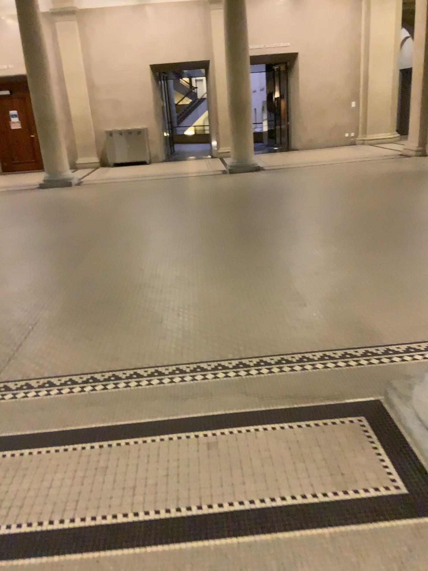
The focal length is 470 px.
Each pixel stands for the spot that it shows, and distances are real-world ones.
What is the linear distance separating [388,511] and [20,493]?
4.65ft

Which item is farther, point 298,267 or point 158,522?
point 298,267

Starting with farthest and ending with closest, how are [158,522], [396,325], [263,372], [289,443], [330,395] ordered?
[396,325] → [263,372] → [330,395] → [289,443] → [158,522]

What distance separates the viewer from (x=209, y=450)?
6.78 feet

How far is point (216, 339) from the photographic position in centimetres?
306

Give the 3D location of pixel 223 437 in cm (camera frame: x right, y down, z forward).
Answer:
(4, 71, 214)

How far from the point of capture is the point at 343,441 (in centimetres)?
205

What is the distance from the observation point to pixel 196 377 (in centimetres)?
265

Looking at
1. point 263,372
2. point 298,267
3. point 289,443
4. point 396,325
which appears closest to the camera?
point 289,443

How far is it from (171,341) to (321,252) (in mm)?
2104

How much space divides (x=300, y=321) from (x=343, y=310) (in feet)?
1.13

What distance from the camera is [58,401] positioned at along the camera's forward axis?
8.32 ft

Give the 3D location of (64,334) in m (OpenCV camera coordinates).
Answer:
(-1.03, 0.38, 3.31)

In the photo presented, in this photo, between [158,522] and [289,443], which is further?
[289,443]

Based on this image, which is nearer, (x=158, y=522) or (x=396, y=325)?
(x=158, y=522)

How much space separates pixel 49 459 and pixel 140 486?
47 cm

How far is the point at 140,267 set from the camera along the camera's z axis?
15.0 feet

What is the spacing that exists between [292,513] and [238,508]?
195 mm

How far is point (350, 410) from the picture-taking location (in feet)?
7.38

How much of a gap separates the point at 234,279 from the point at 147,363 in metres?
1.47

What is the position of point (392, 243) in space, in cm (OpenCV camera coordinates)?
(174, -35, 462)

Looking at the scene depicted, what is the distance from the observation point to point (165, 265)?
4.57m

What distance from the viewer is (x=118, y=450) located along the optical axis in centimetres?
211
